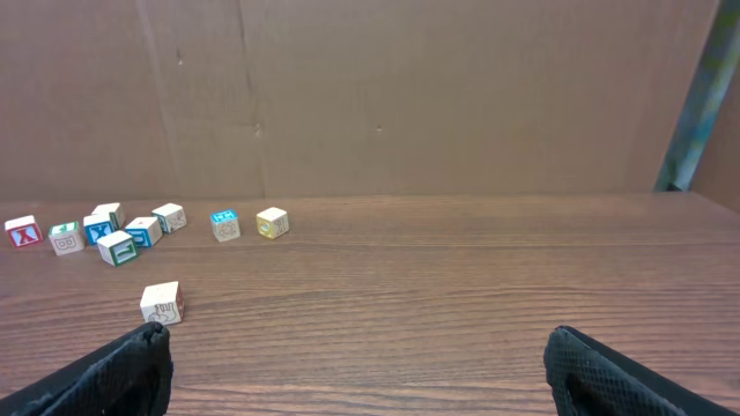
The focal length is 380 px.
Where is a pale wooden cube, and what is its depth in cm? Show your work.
Pixel: (273, 225)
Endpoints: (257, 223), (288, 223)
Apparent size = 288 - 257 = 31 px
Real size ≈ 4.2 cm
Depth = focal length · real size / apparent size = 380 · 4.2 / 31 = 51.5 cm
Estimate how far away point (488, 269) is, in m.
0.439
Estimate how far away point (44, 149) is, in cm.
61.9
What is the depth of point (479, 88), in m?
0.559
